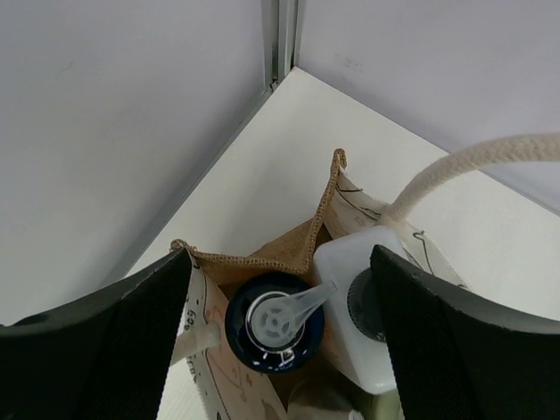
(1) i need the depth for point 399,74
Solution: around 13.4 inches
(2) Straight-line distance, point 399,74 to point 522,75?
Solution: around 4.1 inches
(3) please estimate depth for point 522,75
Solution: around 10.6 inches
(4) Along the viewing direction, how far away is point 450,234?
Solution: around 13.7 inches
